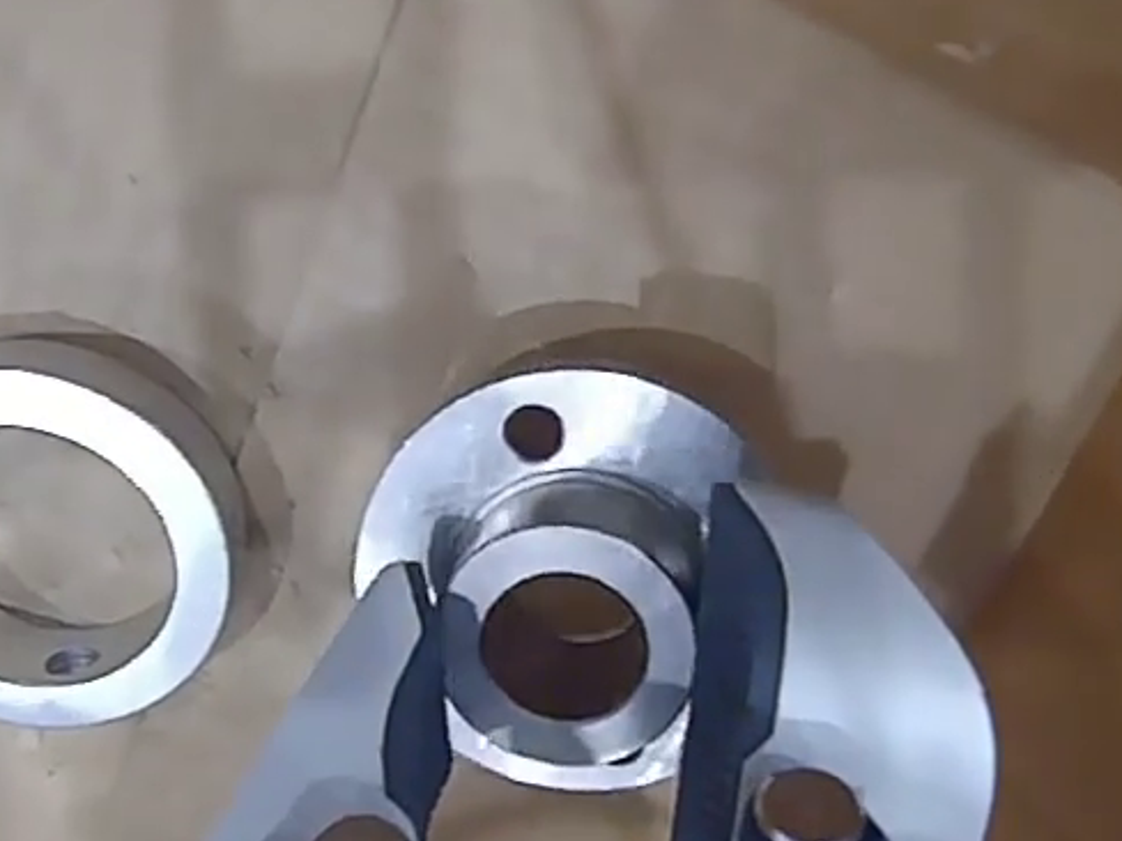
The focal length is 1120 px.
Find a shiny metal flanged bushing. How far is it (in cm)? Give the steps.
Position in the image: (550, 497)
Edge pixels: (489, 767), (585, 367)
Apparent size = √((585 - 489)² + (767 - 367)²) = 411 px
Real size ≈ 4.9 cm
Distance from the camera = focal length × real size / apparent size = 1120 × 4.9 / 411 = 13.4 cm
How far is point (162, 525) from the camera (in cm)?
15.5
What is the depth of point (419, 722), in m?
0.111
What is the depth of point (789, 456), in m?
0.165
